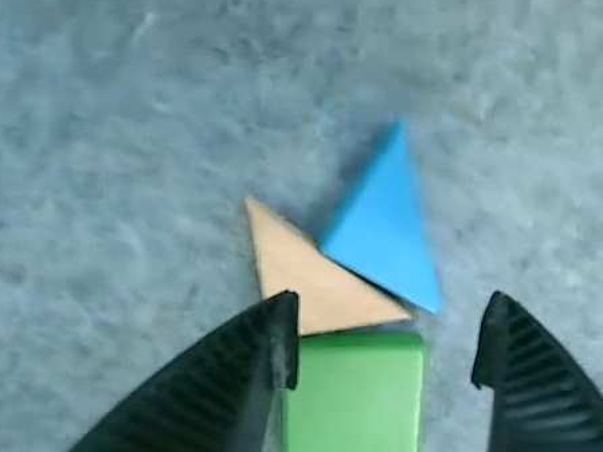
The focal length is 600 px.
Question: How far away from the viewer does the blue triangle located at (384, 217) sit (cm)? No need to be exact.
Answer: 14 cm

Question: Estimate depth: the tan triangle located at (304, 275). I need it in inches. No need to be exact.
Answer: 6 in

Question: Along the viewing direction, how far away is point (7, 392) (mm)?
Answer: 159 mm

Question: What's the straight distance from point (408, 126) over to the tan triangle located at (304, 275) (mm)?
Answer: 43 mm

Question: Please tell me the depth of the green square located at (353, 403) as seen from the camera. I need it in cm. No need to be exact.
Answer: 15 cm

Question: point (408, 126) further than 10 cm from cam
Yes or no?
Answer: yes

